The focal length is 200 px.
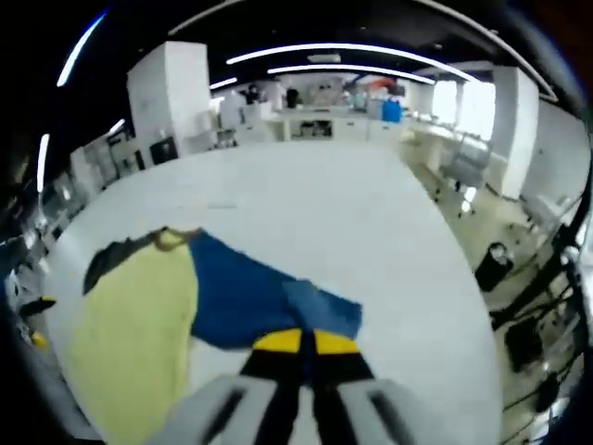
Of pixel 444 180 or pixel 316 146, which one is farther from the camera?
pixel 444 180

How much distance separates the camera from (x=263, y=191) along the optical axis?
0.46 metres

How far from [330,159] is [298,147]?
22.4cm

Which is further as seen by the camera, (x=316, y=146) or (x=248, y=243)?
(x=316, y=146)

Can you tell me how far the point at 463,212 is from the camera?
1.69m

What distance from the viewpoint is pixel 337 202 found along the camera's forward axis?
1.307ft

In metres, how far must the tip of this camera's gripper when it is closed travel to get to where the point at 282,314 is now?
0.09

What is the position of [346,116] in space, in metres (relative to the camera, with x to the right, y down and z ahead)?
(0.532, -1.571, 2.045)

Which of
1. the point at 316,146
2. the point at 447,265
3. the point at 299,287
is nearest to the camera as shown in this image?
the point at 299,287

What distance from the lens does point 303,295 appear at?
134 millimetres

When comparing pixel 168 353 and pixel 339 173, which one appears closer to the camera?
pixel 168 353

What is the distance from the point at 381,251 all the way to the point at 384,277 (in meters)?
0.05

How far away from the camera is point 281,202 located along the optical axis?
414mm

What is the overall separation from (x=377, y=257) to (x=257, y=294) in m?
0.18

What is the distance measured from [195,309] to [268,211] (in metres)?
0.24

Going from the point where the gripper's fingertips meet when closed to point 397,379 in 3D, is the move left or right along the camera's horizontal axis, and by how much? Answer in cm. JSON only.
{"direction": "right", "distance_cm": 8.4}

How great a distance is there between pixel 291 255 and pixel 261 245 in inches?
2.22

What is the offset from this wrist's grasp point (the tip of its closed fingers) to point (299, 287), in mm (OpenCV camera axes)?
(-14, -21, 12)

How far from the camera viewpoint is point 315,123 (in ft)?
14.01

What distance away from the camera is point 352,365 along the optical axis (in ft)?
0.23

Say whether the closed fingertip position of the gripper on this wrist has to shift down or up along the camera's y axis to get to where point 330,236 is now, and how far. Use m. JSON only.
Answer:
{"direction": "up", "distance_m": 0.062}

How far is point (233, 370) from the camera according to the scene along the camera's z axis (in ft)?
0.54

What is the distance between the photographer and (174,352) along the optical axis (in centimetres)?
16.6

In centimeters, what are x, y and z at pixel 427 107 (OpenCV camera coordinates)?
(377.9, -409.6, 397.2)

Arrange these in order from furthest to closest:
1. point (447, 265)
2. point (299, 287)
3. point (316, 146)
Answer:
point (316, 146)
point (447, 265)
point (299, 287)

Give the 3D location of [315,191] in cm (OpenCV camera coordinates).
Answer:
(2.7, -11.5, 44.2)

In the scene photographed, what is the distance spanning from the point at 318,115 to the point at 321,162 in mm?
1984
